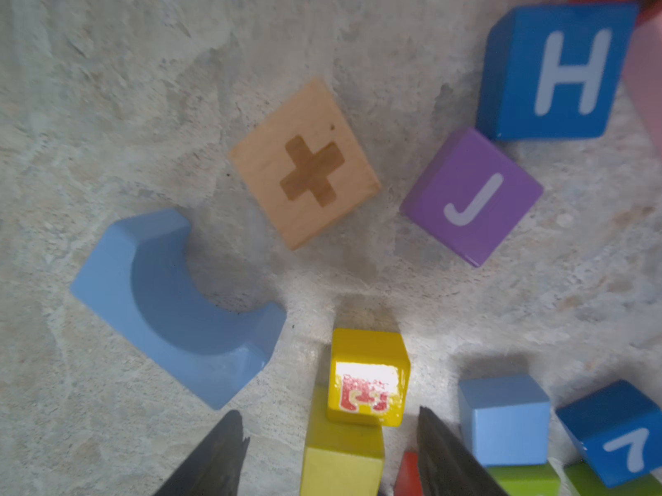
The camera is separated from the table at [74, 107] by 3.9 inches.
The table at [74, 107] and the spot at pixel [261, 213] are 2.8 inches apart.
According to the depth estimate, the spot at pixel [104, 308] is 3.3 inches from the camera.
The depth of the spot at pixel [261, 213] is 4.1 inches.
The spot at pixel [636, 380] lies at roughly 4.4 inches from the camera.
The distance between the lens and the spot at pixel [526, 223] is 3.9 inches.
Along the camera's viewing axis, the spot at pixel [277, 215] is 2.9 inches out.
